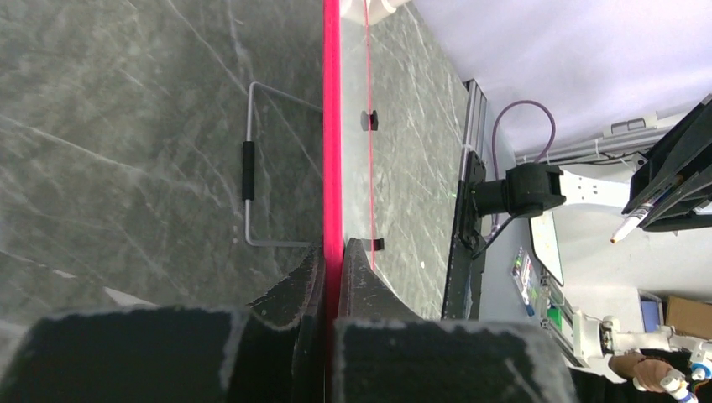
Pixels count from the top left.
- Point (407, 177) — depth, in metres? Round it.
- Around 0.53 m.
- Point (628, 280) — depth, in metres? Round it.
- Around 2.03 m.
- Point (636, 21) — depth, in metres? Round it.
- Around 0.63 m.
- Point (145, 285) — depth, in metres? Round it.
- Around 0.25 m.
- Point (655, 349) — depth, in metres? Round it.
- Around 1.08 m.
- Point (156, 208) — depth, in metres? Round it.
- Around 0.26 m.
